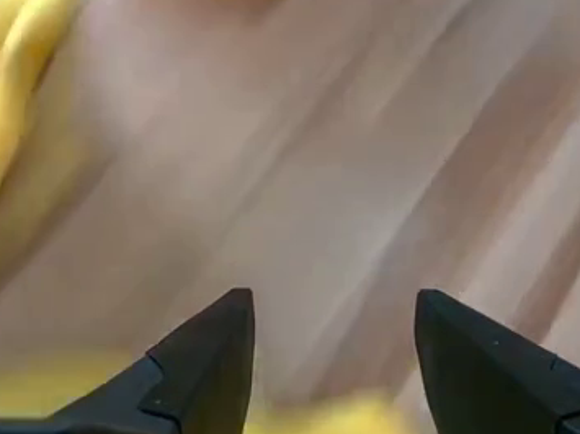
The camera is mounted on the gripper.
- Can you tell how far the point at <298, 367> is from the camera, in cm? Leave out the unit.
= 24.3
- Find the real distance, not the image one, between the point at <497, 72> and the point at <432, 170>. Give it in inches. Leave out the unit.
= 3.0
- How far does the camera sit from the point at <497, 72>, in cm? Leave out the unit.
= 30.1
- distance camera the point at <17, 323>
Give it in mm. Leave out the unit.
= 238
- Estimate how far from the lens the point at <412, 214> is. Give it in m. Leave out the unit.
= 0.270
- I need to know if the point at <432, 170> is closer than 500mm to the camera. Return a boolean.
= True
